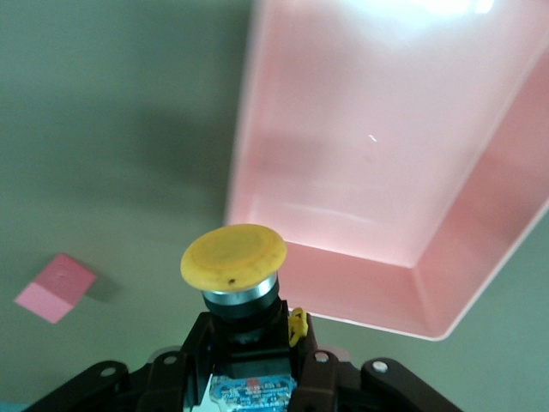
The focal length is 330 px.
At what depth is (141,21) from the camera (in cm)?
30.0

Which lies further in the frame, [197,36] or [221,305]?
[197,36]

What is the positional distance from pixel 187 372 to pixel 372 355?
49.2 cm

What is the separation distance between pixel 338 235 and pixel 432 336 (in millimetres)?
147

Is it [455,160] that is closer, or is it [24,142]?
[455,160]

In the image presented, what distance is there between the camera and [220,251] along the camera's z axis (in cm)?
12.4

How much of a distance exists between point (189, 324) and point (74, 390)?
46.2 cm

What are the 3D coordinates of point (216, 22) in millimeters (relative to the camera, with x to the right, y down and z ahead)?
(-53, -165, 294)

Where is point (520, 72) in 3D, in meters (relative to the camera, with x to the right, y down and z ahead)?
(0.215, -0.119, 0.290)

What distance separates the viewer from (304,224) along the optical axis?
15.90 inches

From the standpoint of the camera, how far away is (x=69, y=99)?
347mm

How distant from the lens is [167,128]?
0.354m

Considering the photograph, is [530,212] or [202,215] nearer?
[530,212]

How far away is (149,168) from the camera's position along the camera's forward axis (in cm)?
38.3

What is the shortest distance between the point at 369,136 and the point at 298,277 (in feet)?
0.563

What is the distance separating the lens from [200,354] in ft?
0.419

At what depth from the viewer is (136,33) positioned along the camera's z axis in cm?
30.6

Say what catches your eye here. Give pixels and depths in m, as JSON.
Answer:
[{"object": "bin", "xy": [386, 180], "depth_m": 0.360}, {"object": "round orange cap", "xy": [234, 255], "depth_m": 0.120}, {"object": "red cube", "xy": [56, 285], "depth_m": 0.439}]
